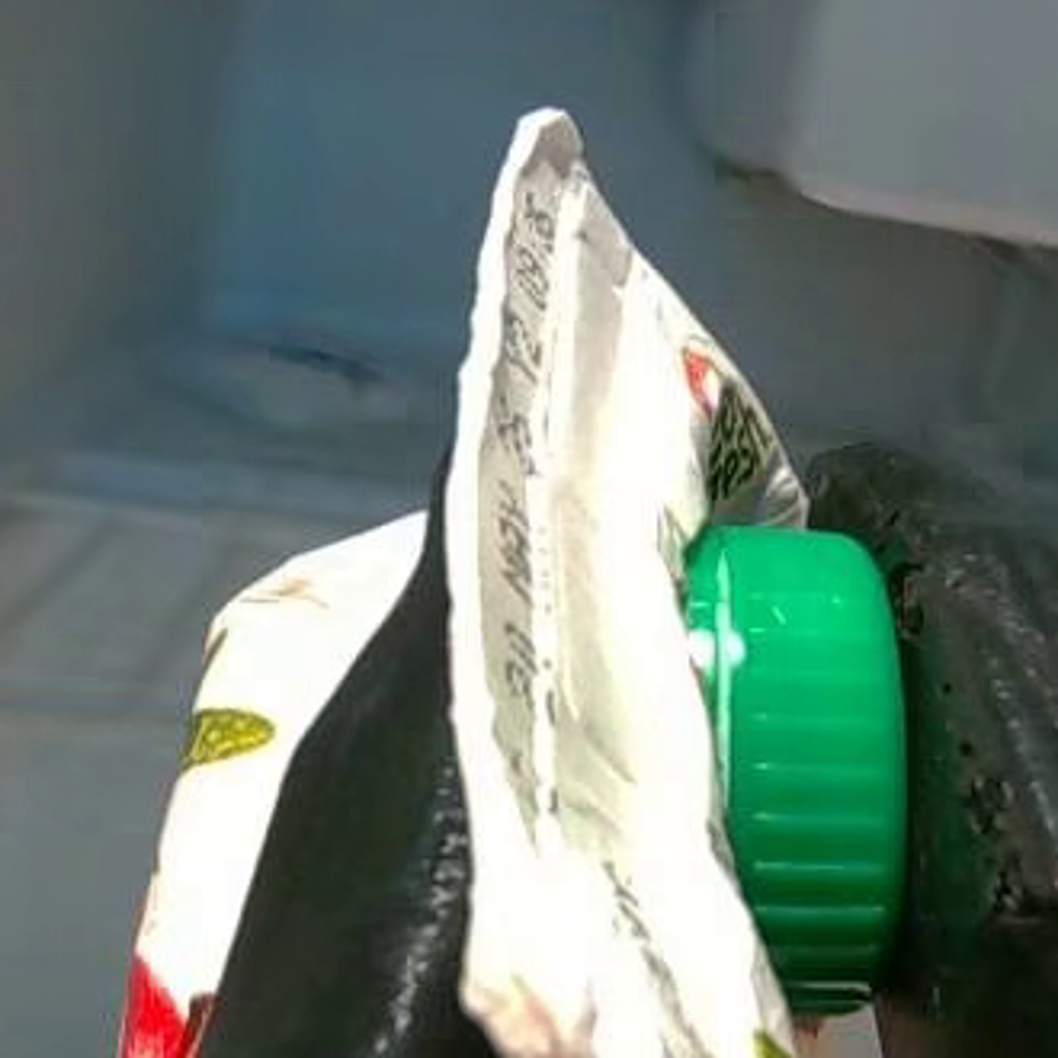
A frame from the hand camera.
**Length of the green screw cap (longest side)?
A: 5.4 centimeters
B: 2.7 centimeters**
B

**Give your best guess for how wide the green screw cap is. Answer in centimeters.**
1.0 centimeters

**I'd like the distance from the camera to the white carton.
A: 22.3 centimeters
B: 12.4 centimeters
C: 6.9 centimeters
D: 3.8 centimeters**
C

